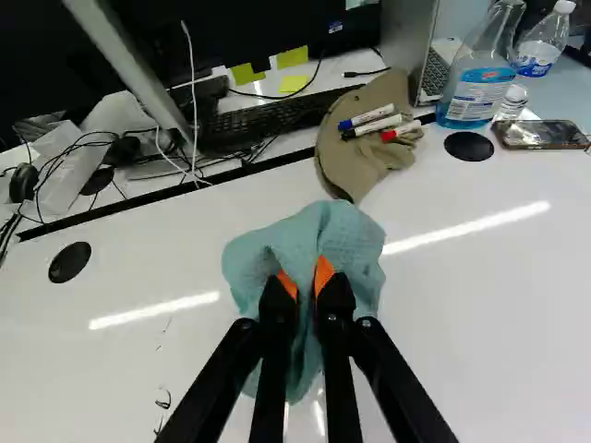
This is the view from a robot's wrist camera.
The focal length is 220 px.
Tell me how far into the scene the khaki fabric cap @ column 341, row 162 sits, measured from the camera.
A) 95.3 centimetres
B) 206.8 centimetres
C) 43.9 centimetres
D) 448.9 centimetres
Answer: C)
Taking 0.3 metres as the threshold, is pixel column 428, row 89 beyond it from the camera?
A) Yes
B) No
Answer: A)
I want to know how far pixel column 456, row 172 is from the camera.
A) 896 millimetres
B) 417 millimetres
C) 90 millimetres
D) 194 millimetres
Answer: B)
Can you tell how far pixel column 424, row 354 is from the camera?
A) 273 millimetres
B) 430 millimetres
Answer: A)
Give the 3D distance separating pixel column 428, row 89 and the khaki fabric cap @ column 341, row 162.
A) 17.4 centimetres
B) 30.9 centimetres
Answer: B)
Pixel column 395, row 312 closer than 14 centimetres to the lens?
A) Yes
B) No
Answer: B)
